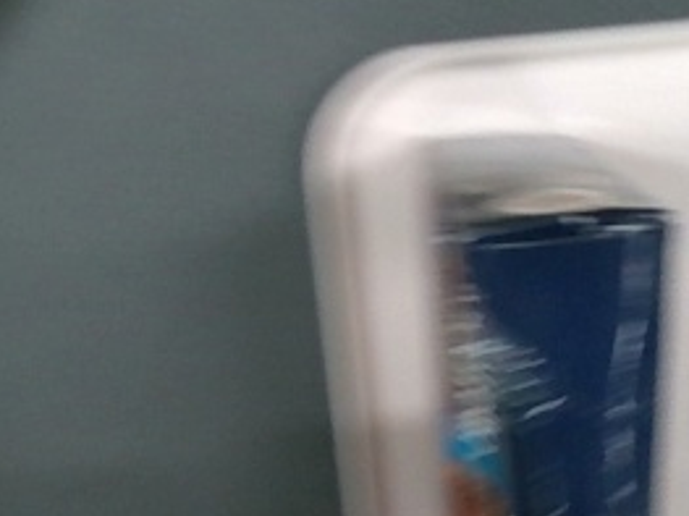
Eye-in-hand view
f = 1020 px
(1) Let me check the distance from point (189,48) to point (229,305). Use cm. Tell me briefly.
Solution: Estimated: 7.2 cm.
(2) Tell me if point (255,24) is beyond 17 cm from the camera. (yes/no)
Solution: yes
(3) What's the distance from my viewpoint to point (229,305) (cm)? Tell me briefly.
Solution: 29.6 cm, roughly.
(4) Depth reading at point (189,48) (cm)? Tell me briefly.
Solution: The camera is 27.7 cm from point (189,48).
